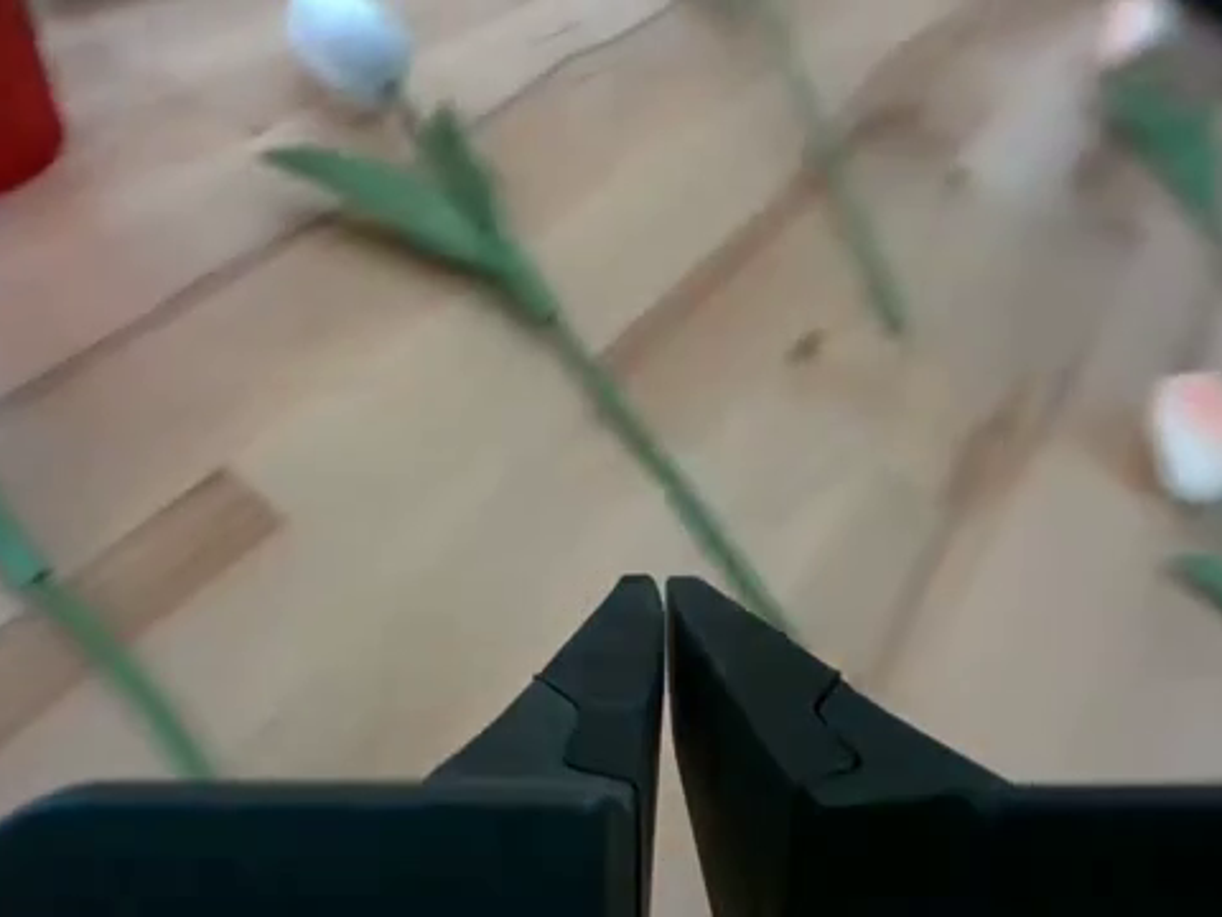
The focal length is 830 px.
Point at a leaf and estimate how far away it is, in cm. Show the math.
Pixel: (383, 192)
Edge pixels: (302, 148), (496, 255)
Apparent size = √((496 − 302)² + (255 − 148)²) = 222 px
Physical size ≈ 6.6 cm
Distance = focal length × physical size / apparent size = 830 × 6.6 / 222 = 24.7 cm
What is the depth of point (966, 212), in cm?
34.8
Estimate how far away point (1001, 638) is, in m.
0.240
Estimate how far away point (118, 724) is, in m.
0.171
